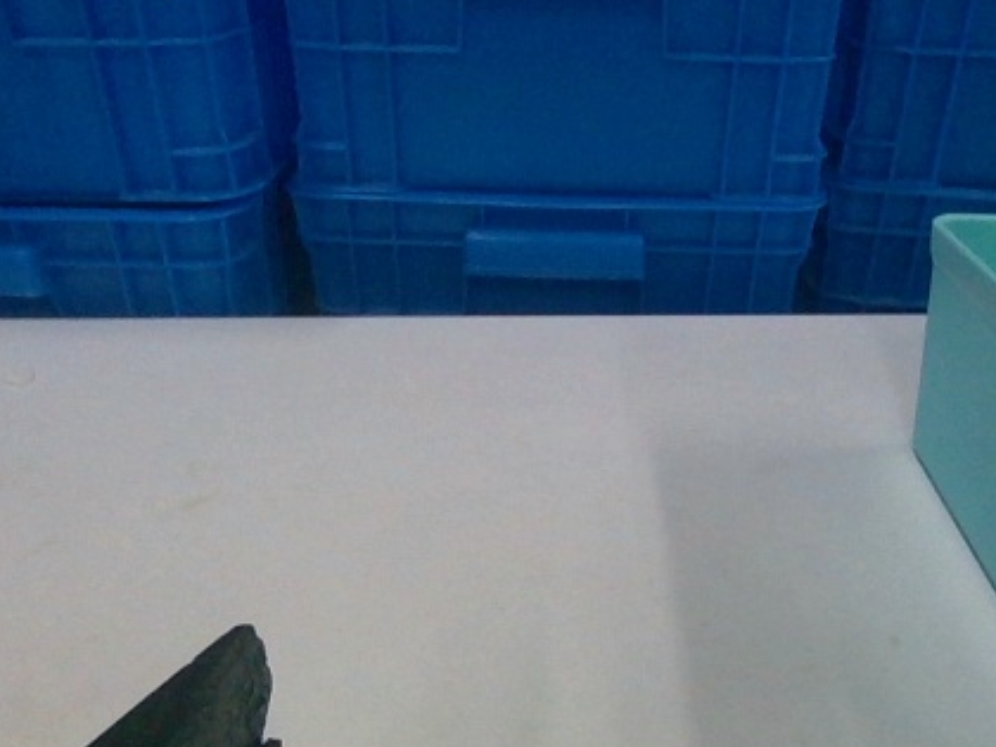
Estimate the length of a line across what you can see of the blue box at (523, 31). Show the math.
True span ~ 28.3 cm
Edge pixels: (291, 26), (834, 40)
Span in the image = sqrt((834 - 291)**2 + (40 - 26)**2) = 543 px
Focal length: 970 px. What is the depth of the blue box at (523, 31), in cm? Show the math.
Distance = focal length * true span / span in the image = 970 * 28.3 / 543 = 50.6 cm
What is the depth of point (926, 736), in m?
0.28
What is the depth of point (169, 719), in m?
0.08
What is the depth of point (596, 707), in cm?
28.9
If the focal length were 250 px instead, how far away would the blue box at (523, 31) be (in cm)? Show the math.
Distance = focal length * true span / span in the image = 250 * 28.3 / 543 = 13.0 cm
